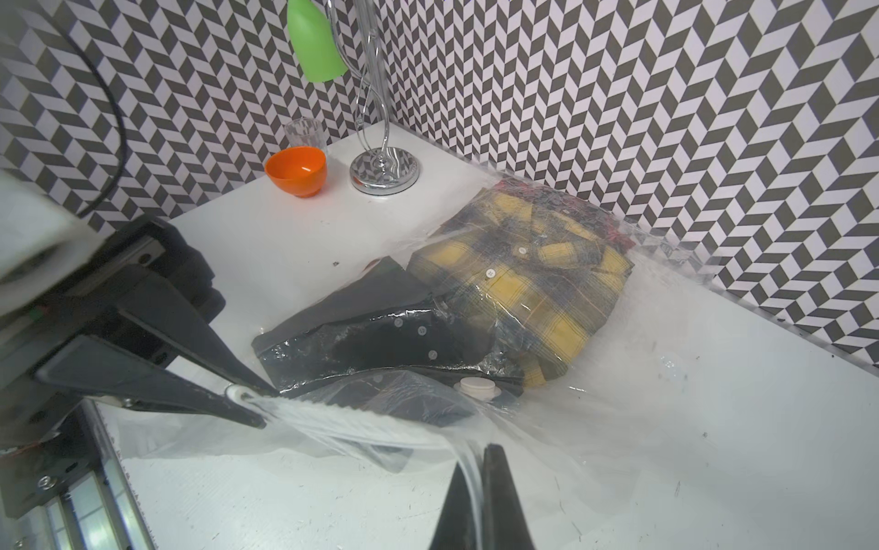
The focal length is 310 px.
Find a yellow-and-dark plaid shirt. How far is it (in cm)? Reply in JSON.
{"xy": [529, 272], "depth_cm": 42.0}
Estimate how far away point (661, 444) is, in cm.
36.5
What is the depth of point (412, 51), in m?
0.680
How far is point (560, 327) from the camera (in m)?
0.388
